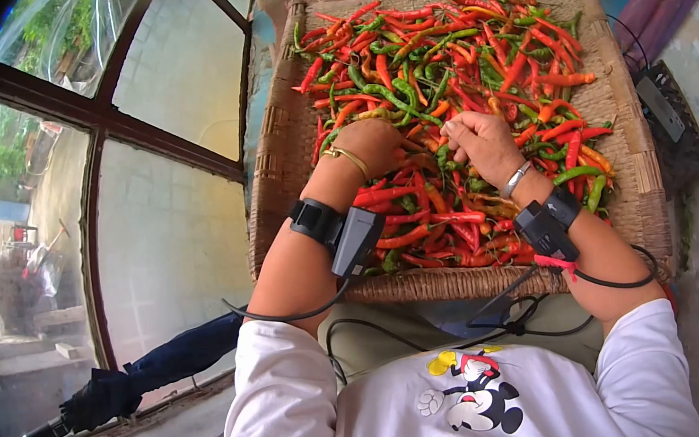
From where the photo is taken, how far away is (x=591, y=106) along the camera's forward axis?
0.328 m

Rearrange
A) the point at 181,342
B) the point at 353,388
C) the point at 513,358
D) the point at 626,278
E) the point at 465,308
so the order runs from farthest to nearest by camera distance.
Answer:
the point at 465,308
the point at 181,342
the point at 353,388
the point at 513,358
the point at 626,278

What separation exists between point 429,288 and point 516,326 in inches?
7.17

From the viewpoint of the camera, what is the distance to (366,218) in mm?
273

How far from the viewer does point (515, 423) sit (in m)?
0.163

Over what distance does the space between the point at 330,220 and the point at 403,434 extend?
0.697ft

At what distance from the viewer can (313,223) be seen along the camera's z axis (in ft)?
0.935

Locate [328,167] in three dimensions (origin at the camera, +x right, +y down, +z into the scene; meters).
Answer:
(-0.022, -0.053, 0.300)

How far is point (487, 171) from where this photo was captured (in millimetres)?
277

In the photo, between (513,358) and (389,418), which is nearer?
(389,418)

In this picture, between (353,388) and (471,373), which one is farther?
(353,388)

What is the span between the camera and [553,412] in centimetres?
15.5

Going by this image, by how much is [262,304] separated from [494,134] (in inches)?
11.56

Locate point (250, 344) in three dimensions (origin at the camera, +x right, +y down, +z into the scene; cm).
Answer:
(-10.0, 11.9, 25.2)

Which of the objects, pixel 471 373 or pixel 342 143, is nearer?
pixel 471 373

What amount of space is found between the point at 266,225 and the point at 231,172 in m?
0.643

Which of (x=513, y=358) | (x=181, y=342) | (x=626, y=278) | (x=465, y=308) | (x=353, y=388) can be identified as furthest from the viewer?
(x=465, y=308)

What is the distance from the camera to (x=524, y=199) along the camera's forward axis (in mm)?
259

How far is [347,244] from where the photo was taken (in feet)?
0.909

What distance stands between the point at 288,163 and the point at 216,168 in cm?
55.1

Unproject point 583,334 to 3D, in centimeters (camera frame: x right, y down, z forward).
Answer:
(33.0, 16.5, 29.1)

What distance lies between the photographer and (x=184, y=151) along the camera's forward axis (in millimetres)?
738

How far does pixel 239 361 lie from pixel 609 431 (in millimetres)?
337
